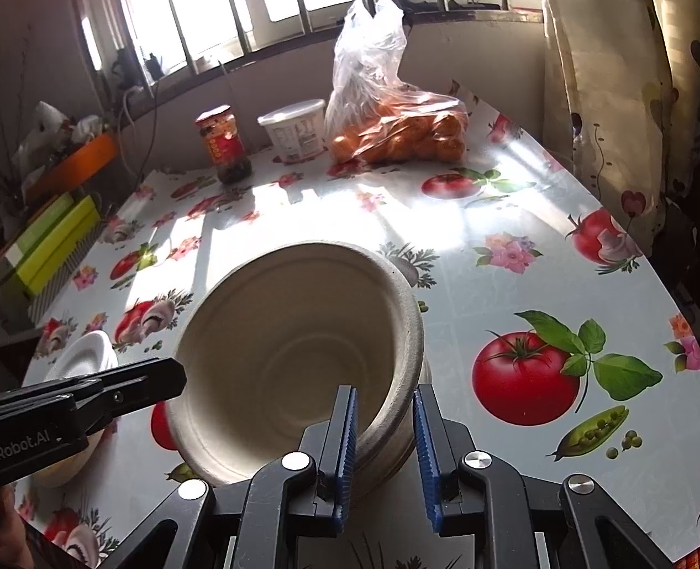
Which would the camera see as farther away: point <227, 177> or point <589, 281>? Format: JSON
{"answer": "point <227, 177>"}
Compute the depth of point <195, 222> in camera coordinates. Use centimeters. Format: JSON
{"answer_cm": 47.9}
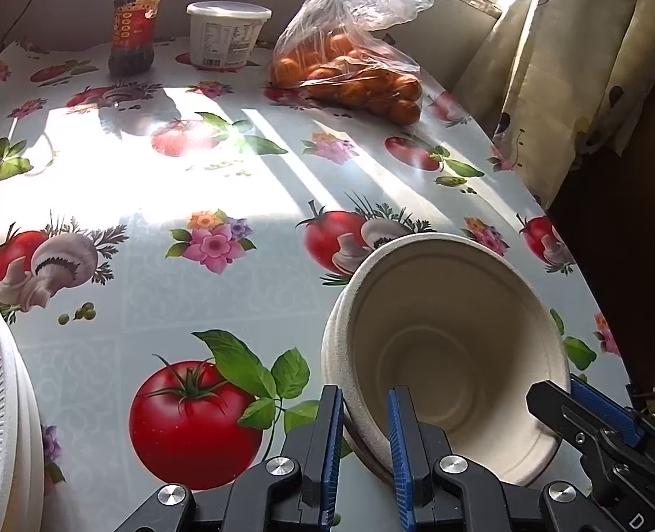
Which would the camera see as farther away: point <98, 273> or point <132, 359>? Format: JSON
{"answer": "point <98, 273>"}
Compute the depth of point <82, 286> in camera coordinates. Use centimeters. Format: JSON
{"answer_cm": 18.3}
